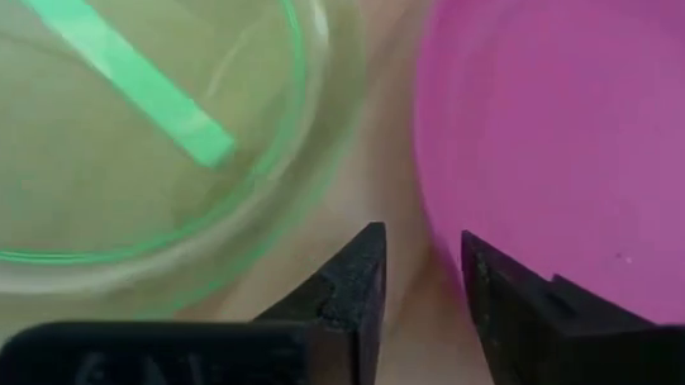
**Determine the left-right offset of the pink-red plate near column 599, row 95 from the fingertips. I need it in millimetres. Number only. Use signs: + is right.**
72

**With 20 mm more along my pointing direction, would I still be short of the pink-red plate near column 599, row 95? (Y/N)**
Y

